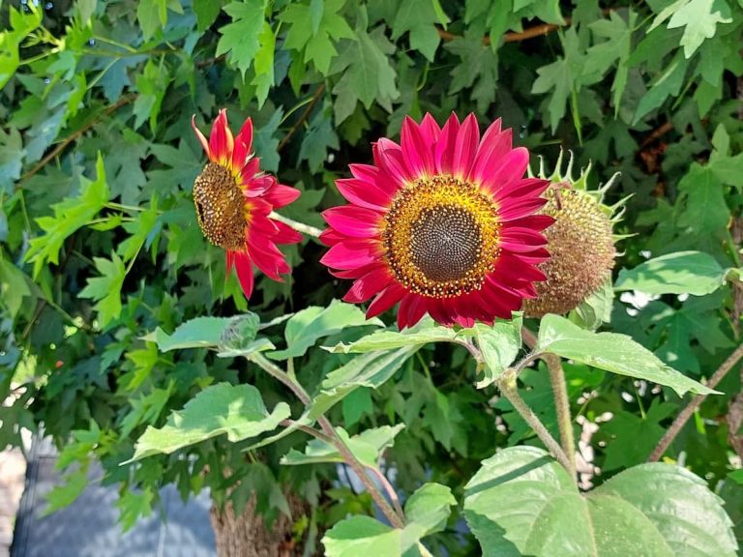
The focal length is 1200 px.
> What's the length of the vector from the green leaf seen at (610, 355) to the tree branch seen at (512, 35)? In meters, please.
0.590 m
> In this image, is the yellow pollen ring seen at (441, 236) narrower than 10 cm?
yes
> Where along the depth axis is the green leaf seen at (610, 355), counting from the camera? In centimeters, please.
58.3 cm
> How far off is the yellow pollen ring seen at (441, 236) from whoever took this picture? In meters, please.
0.633 m
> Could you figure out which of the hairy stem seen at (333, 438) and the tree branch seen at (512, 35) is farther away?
the tree branch
